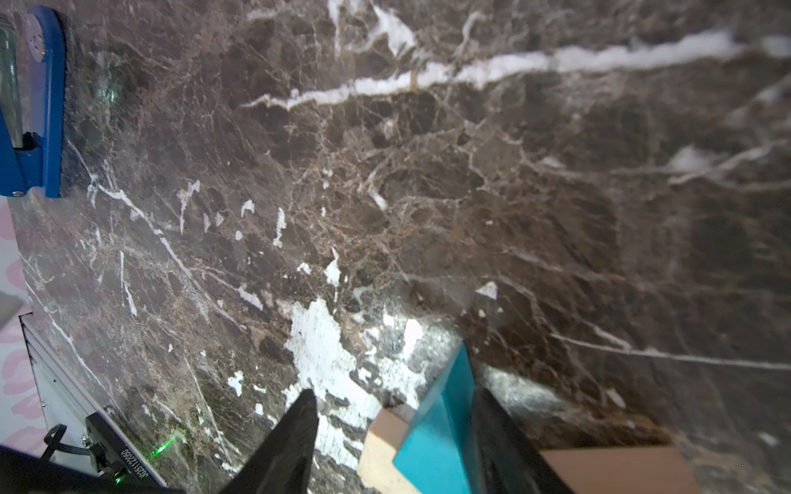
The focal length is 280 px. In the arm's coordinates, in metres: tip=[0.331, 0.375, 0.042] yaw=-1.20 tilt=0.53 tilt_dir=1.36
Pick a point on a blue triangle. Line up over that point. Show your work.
Blue triangle: at (440, 428)
Where the gripper would land: (425, 360)
Gap right in the picture: about 0.016 m
Gap up in the picture: about -0.002 m
Picture right, in the arm's axes = (cos(yaw), sin(yaw)) = (cos(-1.20), sin(-1.20)) = (0.362, -0.932)
Picture up, in the arm's axes = (-sin(yaw), cos(yaw)) = (0.932, 0.362)
Move = gap right * picture right + gap up * picture up = 0.016 * (0.362, -0.932) + (-0.002) * (0.932, 0.362) = (0.004, -0.016) m
Target = tip + move = (0.331, 0.375) + (0.004, -0.016) = (0.335, 0.359) m
Distance to move = sqrt(0.004^2 + (-0.016)^2) = 0.016 m
Lined up to begin with (within 0.02 m)? 0.016 < 0.02, so yes
